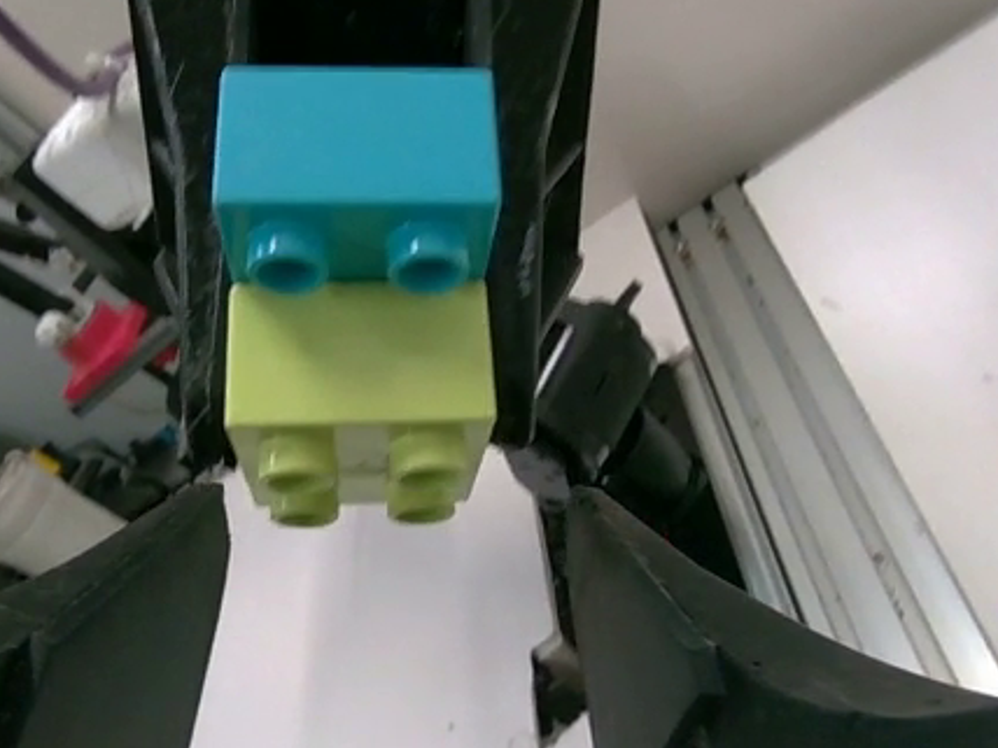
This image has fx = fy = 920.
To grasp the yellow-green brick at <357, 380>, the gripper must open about 31 mm.
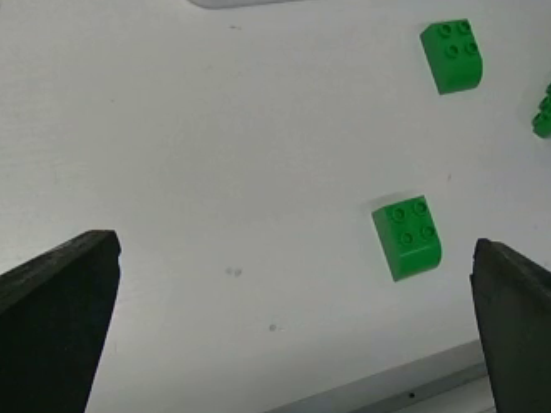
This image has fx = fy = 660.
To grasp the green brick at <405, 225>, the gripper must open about 34 mm.
